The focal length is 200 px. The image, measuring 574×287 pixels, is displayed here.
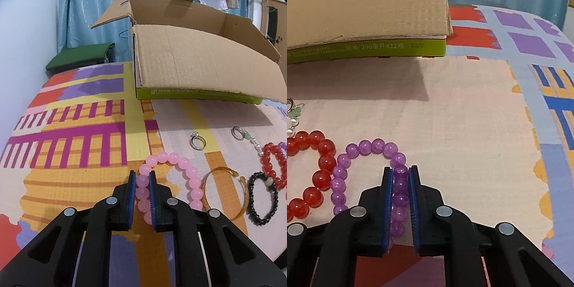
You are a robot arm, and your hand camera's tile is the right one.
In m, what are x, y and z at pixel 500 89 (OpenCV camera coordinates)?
(0.069, -0.051, 0.183)

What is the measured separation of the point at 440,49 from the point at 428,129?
10.2cm

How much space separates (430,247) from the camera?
2.57 inches

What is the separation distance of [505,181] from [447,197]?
42 millimetres

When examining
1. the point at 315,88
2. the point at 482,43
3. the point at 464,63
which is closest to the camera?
the point at 315,88

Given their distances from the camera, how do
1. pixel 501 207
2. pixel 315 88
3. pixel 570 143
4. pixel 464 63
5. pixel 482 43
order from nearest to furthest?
1. pixel 501 207
2. pixel 570 143
3. pixel 315 88
4. pixel 464 63
5. pixel 482 43

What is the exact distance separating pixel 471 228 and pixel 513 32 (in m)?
0.301

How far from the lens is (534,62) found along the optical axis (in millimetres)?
215

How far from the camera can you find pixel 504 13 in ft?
1.004

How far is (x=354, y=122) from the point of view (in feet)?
0.514

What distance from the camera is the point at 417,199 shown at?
0.282 ft

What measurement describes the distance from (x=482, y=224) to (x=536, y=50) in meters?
0.241

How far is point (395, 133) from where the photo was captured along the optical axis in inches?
5.97

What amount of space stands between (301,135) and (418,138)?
9.3 centimetres

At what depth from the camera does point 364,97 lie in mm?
173

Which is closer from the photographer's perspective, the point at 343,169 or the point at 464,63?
the point at 343,169

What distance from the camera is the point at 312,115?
159mm

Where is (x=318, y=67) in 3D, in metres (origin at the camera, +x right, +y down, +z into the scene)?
(-0.133, -0.091, 0.202)

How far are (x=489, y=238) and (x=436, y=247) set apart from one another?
2.2 centimetres

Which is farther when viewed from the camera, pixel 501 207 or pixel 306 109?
pixel 306 109

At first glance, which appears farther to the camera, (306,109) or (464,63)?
(464,63)

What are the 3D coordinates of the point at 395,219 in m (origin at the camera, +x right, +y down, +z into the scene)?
(-0.019, 0.045, 0.113)

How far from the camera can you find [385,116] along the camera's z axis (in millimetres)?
161
